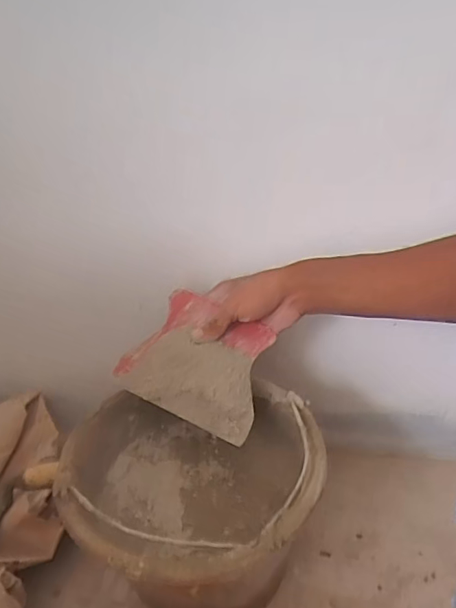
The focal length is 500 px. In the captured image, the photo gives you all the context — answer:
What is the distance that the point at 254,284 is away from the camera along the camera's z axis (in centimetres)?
55.6

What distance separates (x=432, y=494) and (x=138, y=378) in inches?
16.74

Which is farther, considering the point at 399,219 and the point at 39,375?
the point at 39,375

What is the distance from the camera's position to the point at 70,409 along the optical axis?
800 millimetres

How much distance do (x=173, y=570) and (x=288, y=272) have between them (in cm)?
31.4

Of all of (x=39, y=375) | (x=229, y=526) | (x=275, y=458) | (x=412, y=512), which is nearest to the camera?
(x=229, y=526)

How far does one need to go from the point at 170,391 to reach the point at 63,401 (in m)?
0.333

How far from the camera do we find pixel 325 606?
0.537 m

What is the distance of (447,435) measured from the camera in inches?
27.11

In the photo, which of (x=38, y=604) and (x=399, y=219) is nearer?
(x=399, y=219)

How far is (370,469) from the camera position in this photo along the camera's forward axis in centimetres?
70.2

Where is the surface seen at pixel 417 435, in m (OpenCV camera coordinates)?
(0.262, 0.186, 0.701)

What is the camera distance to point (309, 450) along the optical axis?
19.39 inches

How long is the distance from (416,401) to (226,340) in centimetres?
28.7

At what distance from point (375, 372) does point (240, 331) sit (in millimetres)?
210

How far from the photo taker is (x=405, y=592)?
548 millimetres

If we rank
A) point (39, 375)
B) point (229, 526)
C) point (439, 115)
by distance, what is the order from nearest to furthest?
point (439, 115), point (229, 526), point (39, 375)

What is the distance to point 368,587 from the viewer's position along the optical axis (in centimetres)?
55.5

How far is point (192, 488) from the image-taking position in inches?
21.72

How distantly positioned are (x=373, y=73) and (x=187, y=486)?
433 millimetres

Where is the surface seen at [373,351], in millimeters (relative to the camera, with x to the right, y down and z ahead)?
(184, 64, 648)

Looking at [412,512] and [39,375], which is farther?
[39,375]

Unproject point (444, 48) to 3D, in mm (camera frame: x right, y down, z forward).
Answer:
(127, -148, 324)
